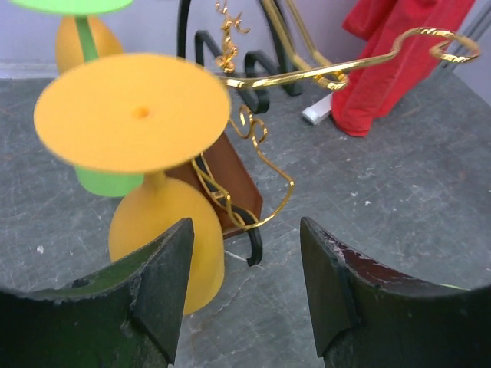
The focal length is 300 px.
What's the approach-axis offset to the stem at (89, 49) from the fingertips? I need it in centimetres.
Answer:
Close to 11.8 centimetres.
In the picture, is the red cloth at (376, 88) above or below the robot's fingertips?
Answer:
In the picture, the red cloth at (376, 88) is above the robot's fingertips.
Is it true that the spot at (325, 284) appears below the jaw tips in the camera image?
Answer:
Yes.
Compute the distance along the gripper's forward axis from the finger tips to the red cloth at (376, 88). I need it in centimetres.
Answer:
33.6 centimetres.
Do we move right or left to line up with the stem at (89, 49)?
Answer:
I'd say left.
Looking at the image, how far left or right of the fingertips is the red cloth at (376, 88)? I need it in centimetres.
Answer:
Maybe 20.5 centimetres right.
